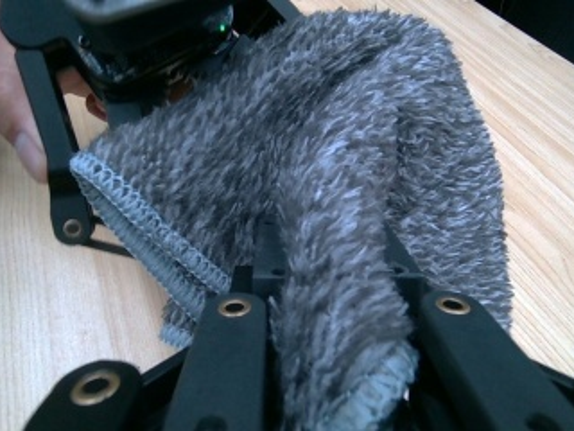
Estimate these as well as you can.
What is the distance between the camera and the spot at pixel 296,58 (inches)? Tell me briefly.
From the lens, the spot at pixel 296,58 is about 3.5 inches away.
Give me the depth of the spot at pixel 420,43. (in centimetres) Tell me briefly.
From the lens, the spot at pixel 420,43 is about 10.4 centimetres away.
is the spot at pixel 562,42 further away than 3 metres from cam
No
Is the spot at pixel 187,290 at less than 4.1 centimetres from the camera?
No
